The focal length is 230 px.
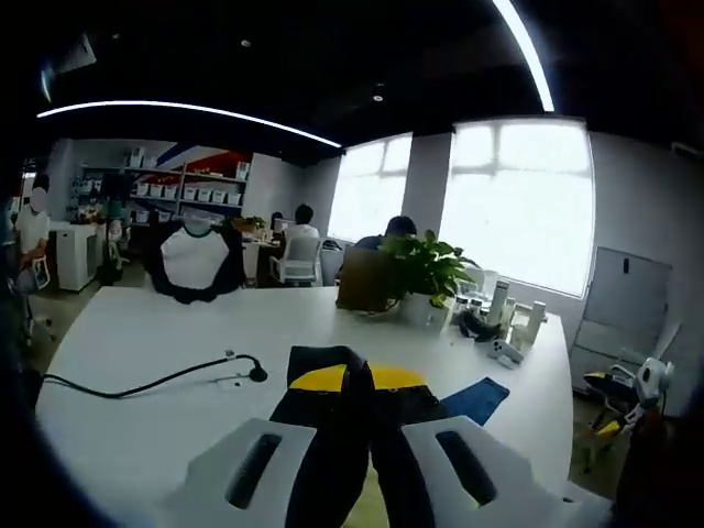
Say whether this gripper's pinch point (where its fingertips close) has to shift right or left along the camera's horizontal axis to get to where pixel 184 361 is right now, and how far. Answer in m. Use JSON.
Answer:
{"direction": "left", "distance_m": 0.375}

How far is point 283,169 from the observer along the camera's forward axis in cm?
495.6

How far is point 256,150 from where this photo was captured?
4.396 meters

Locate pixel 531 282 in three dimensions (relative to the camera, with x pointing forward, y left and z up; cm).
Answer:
(182.9, -170.3, -20.9)

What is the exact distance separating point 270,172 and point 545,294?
5.448 metres

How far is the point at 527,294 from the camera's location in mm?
1809

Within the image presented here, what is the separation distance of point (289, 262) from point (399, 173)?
2.024 metres

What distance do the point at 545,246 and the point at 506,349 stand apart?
5.837 ft

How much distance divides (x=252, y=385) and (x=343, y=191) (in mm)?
4100

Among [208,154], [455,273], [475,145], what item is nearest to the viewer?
[455,273]

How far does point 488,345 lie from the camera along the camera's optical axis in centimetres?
68.7

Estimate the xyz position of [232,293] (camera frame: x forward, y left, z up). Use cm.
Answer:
(83.9, 52.3, -13.1)

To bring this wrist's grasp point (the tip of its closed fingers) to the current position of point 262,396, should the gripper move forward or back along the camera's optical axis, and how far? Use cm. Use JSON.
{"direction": "forward", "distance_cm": 22.0}

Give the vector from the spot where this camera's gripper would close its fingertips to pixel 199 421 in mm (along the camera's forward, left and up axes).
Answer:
(103, 248, -200)

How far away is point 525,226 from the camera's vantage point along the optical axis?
188.5 cm

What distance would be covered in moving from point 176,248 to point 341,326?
758 millimetres

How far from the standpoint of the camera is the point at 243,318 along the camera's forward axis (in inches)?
25.48

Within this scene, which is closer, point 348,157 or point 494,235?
point 494,235

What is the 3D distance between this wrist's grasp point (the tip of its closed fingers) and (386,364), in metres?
0.482

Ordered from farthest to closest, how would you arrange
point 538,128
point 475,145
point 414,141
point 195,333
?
point 414,141, point 475,145, point 538,128, point 195,333

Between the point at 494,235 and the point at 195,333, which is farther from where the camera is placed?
the point at 494,235

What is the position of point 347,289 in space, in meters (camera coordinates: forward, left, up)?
(0.941, 0.054, -0.118)

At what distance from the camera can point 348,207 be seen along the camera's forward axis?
404.0 cm

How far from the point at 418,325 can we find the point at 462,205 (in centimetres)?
204.2

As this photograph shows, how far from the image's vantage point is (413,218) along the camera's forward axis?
290.9 centimetres

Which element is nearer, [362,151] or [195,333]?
[195,333]

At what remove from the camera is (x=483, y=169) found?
2.215m
